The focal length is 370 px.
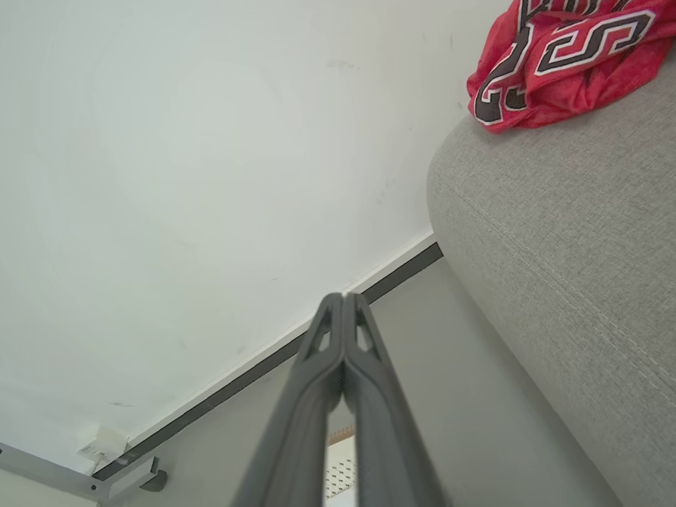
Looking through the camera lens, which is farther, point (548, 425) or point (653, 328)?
point (548, 425)

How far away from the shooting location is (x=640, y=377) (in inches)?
6.36

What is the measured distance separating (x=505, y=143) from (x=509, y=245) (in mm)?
100

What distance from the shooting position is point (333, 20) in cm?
54.9

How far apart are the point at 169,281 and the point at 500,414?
0.642m

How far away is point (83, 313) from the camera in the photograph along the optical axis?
0.746m

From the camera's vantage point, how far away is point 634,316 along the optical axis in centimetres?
17.1

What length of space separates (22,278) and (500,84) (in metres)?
0.852

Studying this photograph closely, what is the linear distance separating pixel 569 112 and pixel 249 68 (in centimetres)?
46.4

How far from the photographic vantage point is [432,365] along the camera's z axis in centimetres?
61.4

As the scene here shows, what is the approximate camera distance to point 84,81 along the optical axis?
1.799 ft

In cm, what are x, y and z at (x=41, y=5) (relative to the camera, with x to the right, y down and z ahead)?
(-39.7, -33.3, 49.7)

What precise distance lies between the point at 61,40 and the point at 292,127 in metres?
0.338

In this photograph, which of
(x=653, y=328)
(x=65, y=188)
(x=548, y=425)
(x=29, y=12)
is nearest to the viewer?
(x=653, y=328)

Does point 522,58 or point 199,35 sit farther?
point 199,35

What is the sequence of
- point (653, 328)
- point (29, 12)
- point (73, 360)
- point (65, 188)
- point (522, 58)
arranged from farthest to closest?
point (73, 360) → point (65, 188) → point (29, 12) → point (522, 58) → point (653, 328)

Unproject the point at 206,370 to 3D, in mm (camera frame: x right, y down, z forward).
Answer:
(-320, 283, 868)

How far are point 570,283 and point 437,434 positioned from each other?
405 millimetres

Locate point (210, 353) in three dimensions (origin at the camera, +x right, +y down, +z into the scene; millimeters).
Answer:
(-299, 234, 843)

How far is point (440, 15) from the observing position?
56.3 cm

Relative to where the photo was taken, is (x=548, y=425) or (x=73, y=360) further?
(x=73, y=360)

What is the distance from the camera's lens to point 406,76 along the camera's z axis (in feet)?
1.967

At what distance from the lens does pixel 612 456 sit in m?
0.185
